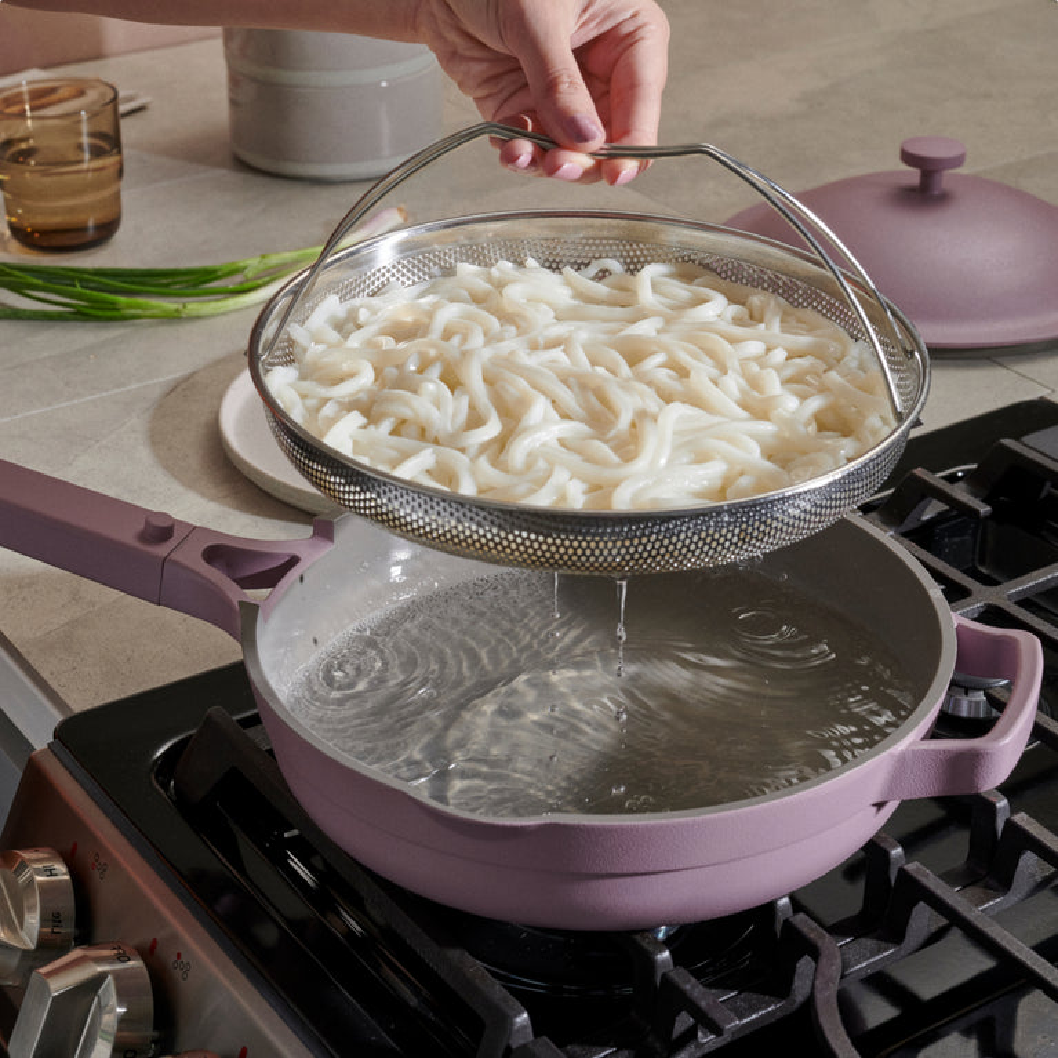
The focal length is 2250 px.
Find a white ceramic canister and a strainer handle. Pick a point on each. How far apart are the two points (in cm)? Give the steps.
White ceramic canister: pixel (328, 101), depth ≈ 140.8 cm
Strainer handle: pixel (686, 149), depth ≈ 79.9 cm
Offset in the image plane ≈ 22.4 cm
Depth offset = 140.8 − 79.9 = 60.9 cm
Total distance = √(offset in the image plane² + depth offset²) = √(22.4² + 60.9²) = 64.9 cm
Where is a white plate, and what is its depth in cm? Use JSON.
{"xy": [264, 450], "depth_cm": 111.0}
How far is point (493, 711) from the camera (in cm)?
85.5
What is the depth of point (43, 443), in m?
1.15
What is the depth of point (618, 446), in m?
0.82
